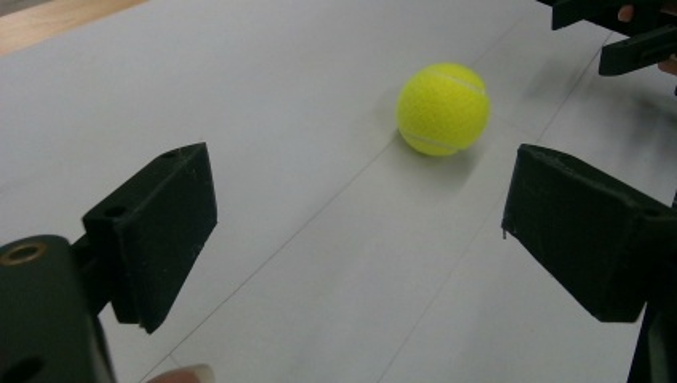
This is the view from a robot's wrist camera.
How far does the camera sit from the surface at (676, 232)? Seen from the camera, the surface at (676, 232) lies at a depth of 6.2 cm.
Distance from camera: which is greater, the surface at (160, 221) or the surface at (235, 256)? Of the two, the surface at (160, 221) and the surface at (235, 256), the farther is the surface at (235, 256).
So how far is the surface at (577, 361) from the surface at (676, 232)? The distance from the surface at (577, 361) to the surface at (676, 232) is 18.0 cm.
